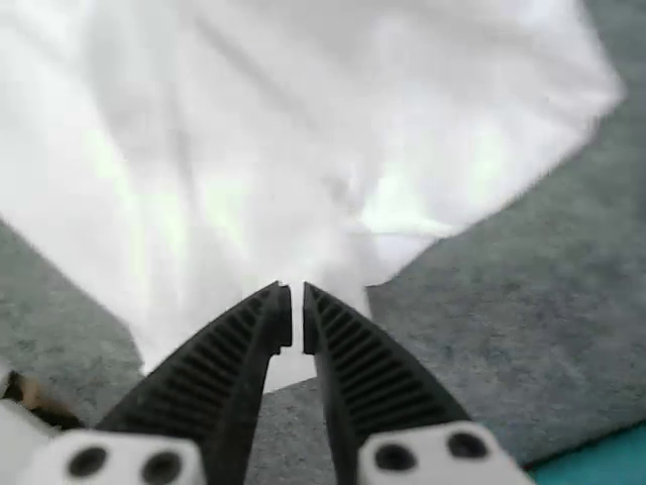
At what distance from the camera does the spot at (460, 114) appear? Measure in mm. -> 133 millimetres.
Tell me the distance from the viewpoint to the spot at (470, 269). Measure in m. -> 0.157 metres.
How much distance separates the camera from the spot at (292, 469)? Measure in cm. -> 21.2 centimetres.
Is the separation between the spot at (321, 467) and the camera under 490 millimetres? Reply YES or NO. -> YES.
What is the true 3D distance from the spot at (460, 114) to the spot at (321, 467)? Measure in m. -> 0.165 metres.
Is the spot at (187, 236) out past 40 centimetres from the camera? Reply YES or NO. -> NO.
